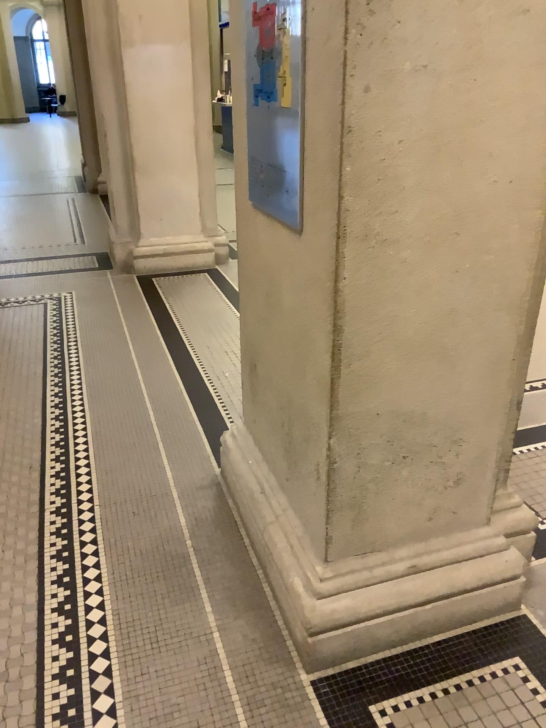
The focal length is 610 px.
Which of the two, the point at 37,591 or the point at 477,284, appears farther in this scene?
the point at 37,591

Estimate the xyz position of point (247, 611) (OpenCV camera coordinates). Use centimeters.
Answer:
(-8, 80, 190)

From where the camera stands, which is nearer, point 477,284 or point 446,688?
point 477,284

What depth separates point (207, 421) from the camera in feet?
9.72

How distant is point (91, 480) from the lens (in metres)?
2.52

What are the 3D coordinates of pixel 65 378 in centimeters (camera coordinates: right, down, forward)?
(-116, 12, 339)

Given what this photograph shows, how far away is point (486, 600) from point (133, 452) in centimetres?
158

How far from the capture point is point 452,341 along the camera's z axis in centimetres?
153

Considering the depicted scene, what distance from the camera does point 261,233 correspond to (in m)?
1.84

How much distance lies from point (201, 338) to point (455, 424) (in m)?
2.42

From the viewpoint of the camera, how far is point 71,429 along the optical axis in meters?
2.88

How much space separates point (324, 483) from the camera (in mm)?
1640

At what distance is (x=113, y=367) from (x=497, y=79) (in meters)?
2.72

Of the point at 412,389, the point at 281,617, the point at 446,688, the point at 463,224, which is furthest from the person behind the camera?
the point at 281,617

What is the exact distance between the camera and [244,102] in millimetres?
1815

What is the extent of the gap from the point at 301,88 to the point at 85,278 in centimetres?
397

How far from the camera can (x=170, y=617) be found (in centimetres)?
188

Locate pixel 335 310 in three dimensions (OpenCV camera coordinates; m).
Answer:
(0.15, -0.11, 1.42)

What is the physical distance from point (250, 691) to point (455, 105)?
5.09 feet

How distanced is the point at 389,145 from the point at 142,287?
12.2 feet

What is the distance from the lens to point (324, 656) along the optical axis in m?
1.73

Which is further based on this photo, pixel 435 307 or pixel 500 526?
pixel 500 526

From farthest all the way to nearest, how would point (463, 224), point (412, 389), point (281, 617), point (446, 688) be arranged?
1. point (281, 617)
2. point (446, 688)
3. point (412, 389)
4. point (463, 224)
